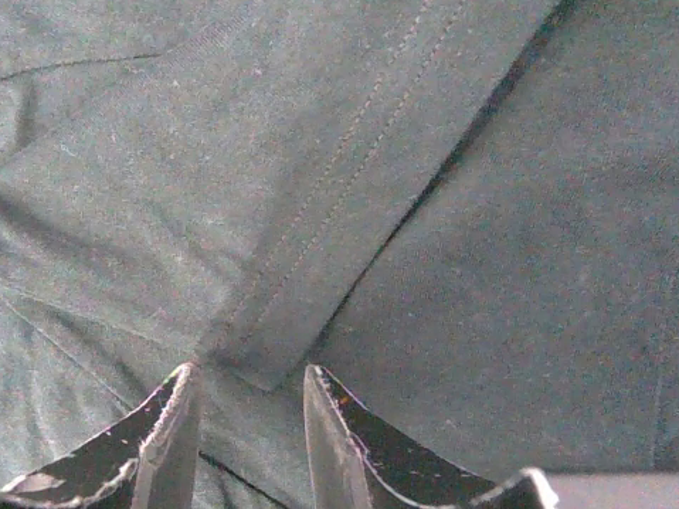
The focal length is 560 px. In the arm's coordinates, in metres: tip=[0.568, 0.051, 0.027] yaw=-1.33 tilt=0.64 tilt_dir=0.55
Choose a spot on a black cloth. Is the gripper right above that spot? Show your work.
Black cloth: pixel (414, 177)
Spot straight below the gripper: (261, 360)
Error right in the picture ≈ 0.040 m
Error up in the picture ≈ 0.052 m
Picture right, in the arm's axes = (cos(yaw), sin(yaw)) = (cos(-1.33), sin(-1.33)) = (0.238, -0.971)
Picture up, in the arm's axes = (-sin(yaw), cos(yaw)) = (0.971, 0.238)
Move = error right × picture right + error up × picture up = 0.040 × (0.238, -0.971) + 0.052 × (0.971, 0.238) = (0.060, -0.026) m
Goal = tip + move = (0.568, 0.051) + (0.060, -0.026) = (0.628, 0.025) m
Length of the move = √(0.060² + (-0.026)²) = 0.065 m
Lined up (within 0.02 m)? 0.065 ≥ 0.02, so no
